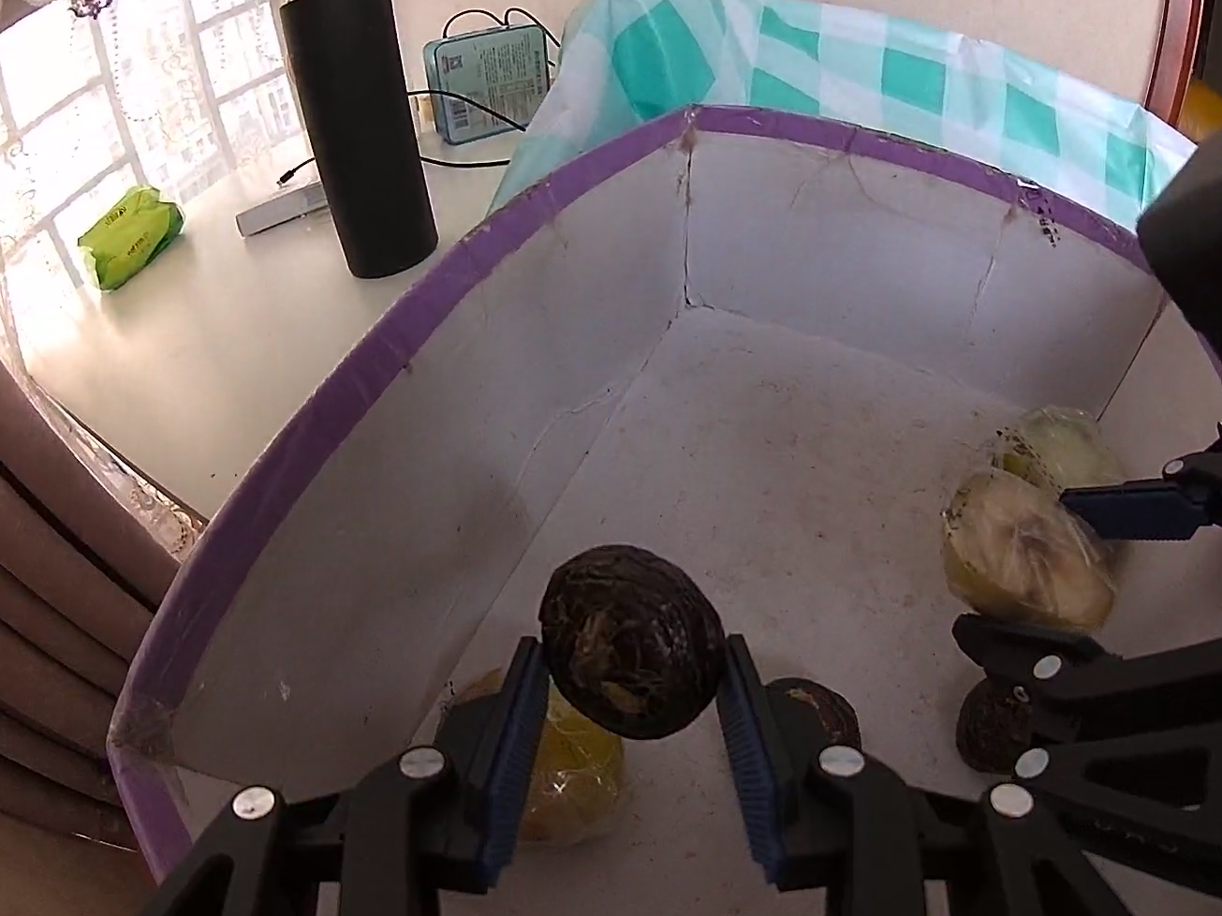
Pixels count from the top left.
Q: Using depth, how far is the dark brown wrinkled fruit near (626, 616) from the black flask near (357, 111)?
A: I'd say 32 cm.
Q: The dark brown wrinkled fruit — how wide is it in reality?
A: 3 cm, roughly.
Q: Find the distance between the teal box and the camera.
A: I'd say 46 cm.
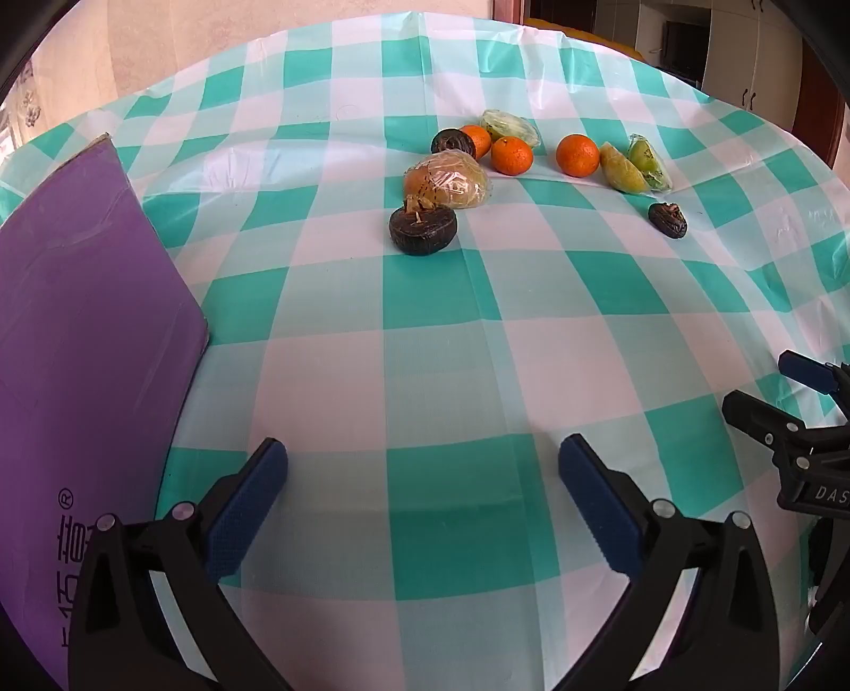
Q: Using depth, how far is the dark fruit near (422, 230) from the counter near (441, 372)?
A: I'd say 8 cm.
Q: Find the distance between the dark fruit near (422, 230) and the camera.
A: I'd say 17 cm.
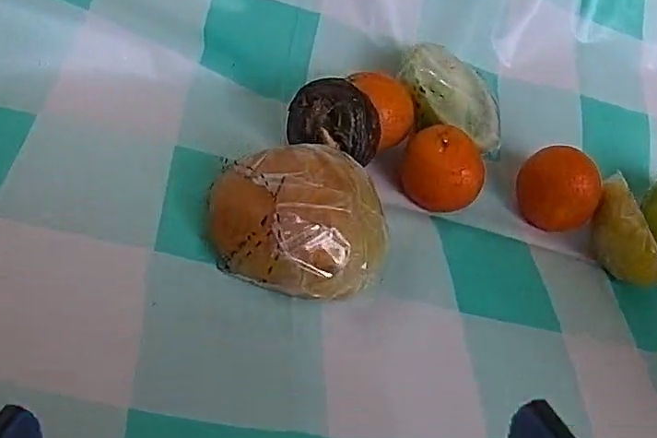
Q: Using depth, how far is the large wrapped brownish fruit near (296, 223) from the dark wrinkled fruit near (333, 117)?
A: I'd say 6 cm.
Q: Find the distance between the large wrapped brownish fruit near (296, 223) and the camera.
A: I'd say 17 cm.
